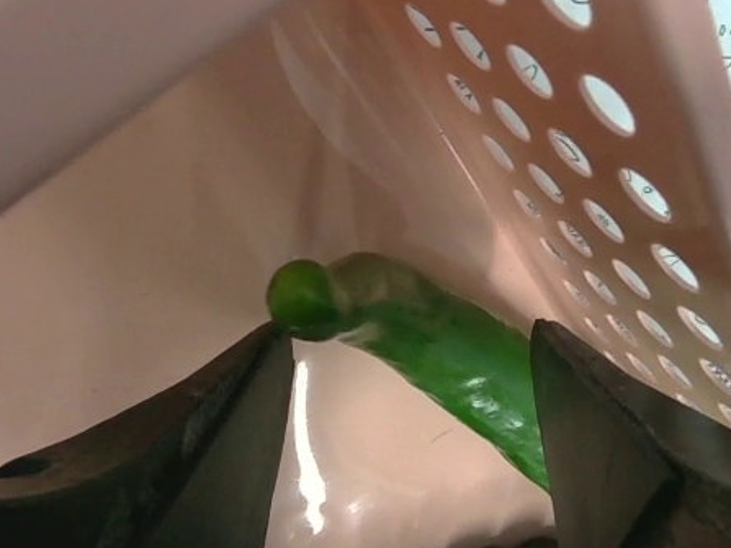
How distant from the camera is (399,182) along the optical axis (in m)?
0.15

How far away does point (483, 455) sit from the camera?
209 mm

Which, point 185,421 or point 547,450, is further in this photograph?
point 547,450

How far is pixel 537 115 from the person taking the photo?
105 mm

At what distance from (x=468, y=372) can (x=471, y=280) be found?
2.9 cm

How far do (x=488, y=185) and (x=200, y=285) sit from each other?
0.07 m

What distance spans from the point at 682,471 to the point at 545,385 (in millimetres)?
62

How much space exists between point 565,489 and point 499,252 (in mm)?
69

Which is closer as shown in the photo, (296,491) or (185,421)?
(185,421)

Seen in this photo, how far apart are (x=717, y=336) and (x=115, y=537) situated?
0.09 metres

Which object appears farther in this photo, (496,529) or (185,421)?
(496,529)

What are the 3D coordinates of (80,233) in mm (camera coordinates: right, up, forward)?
(-53, 8, 135)

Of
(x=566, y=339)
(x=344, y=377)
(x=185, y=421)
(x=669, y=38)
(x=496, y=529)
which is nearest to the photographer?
(x=669, y=38)

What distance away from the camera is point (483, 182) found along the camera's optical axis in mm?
155

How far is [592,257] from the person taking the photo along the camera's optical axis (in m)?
0.13

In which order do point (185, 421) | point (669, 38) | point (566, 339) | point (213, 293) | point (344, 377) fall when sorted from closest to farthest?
point (669, 38), point (185, 421), point (566, 339), point (213, 293), point (344, 377)

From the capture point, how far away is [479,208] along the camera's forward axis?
16.3 cm

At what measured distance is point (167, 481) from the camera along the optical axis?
7.8cm

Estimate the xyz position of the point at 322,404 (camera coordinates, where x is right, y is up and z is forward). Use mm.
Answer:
(-10, -32, 176)

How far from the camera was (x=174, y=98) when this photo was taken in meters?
0.13

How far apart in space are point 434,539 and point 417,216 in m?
0.11

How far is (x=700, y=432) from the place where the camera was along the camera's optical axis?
0.274 feet

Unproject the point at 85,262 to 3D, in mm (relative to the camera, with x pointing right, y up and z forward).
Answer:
(-53, 2, 138)
